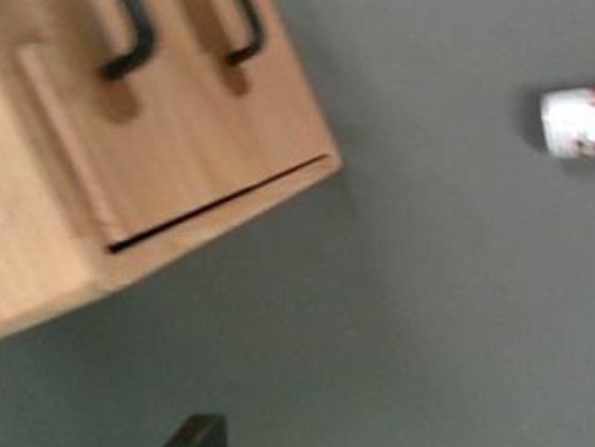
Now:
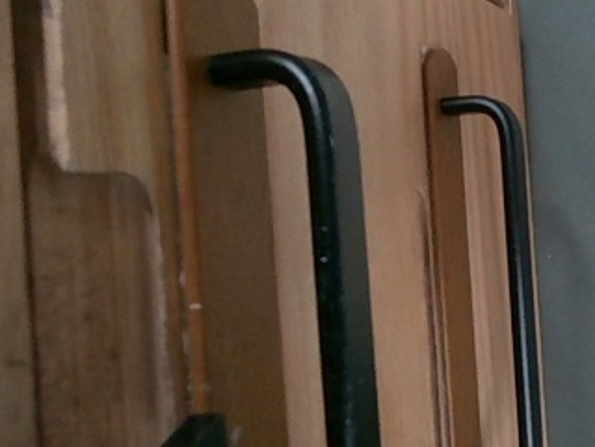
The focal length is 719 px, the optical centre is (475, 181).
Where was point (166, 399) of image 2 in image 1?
out of view
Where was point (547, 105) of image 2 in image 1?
out of view
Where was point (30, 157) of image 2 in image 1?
out of view
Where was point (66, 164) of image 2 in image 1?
out of view
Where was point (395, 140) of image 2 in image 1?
out of view
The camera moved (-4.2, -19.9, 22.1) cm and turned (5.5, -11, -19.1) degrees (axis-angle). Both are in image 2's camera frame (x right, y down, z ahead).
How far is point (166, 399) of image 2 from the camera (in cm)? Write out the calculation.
In image 1: out of view, so can't triangulate
Depth by eye ≈ 15.0 cm
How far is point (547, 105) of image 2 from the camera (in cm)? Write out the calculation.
In image 1: out of view, so can't triangulate
Depth by eye ≈ 42.7 cm
